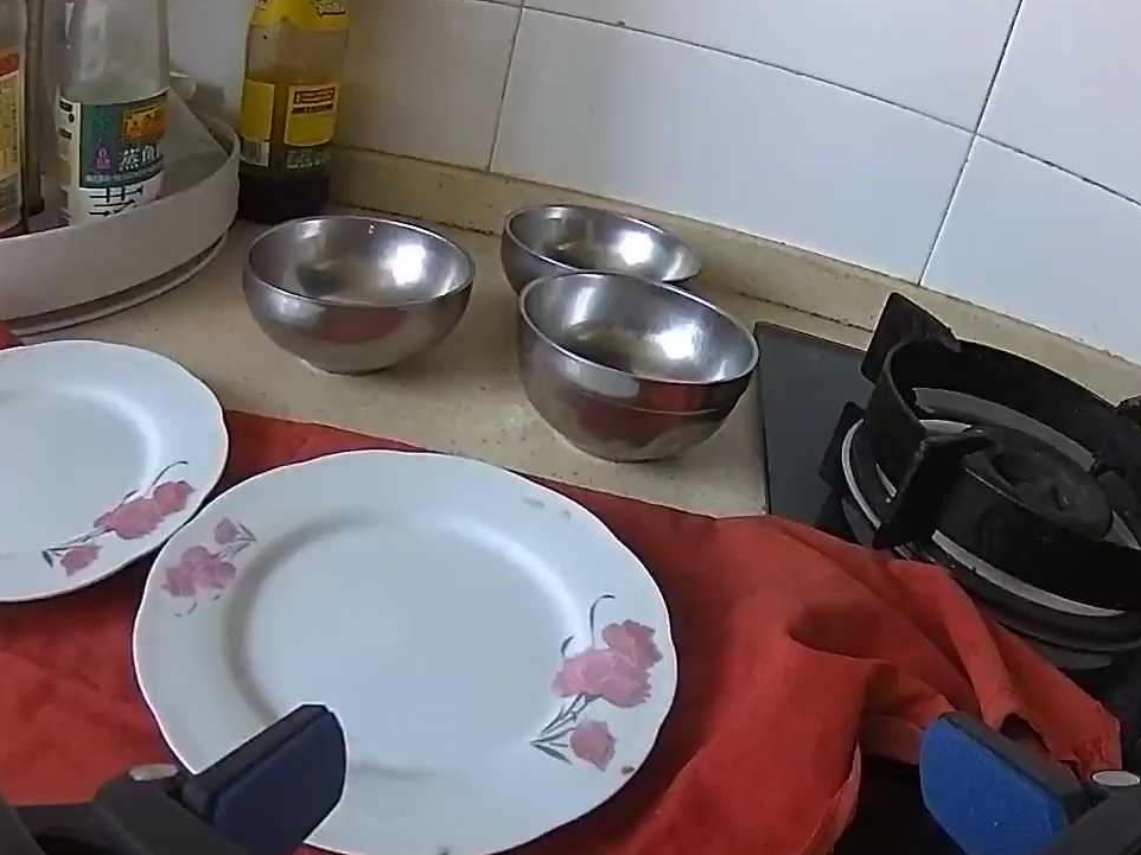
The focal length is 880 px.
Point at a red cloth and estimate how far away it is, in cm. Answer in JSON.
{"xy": [813, 643], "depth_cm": 29.5}
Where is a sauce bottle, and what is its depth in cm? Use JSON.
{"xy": [299, 27], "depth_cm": 47.2}
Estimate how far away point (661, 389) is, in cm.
35.8
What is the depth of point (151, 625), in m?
0.25
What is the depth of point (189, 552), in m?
0.28
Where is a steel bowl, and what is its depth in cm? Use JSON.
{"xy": [628, 381], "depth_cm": 35.5}
